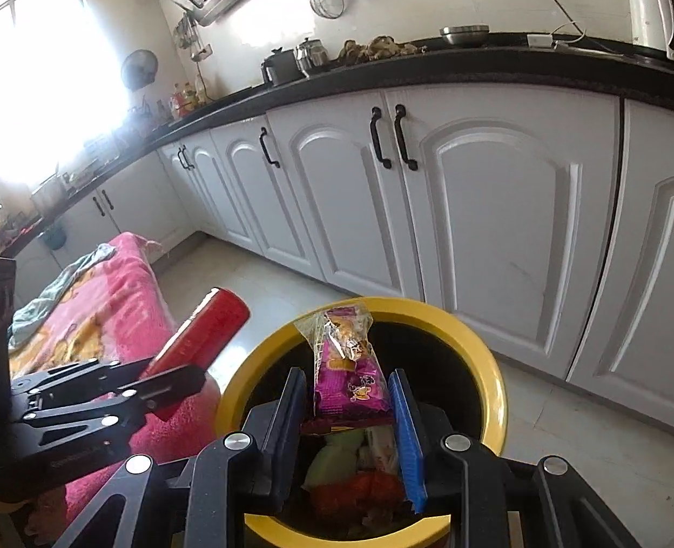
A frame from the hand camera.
### Quick one: the spot at (x=432, y=378) nearer the lens than the spot at (x=594, y=263)?
yep

### I need the depth offset of the spot at (x=154, y=89) relative to the spot at (x=147, y=290), please.
1399 mm

### Of the spot at (x=281, y=25) and the spot at (x=228, y=38), which sits deeper in the scene?
the spot at (x=228, y=38)

### What distance is the spot at (x=280, y=336) from the camera at?
369 mm

### How far would I have to move to get from the spot at (x=154, y=89) to the spot at (x=281, y=25) in a straight line?
1265 mm

### how far apart the spot at (x=147, y=290) and the spot at (x=280, y=336)
268 mm

### Measure the spot at (x=594, y=263) to the spot at (x=228, y=38), straight line.
2015 mm

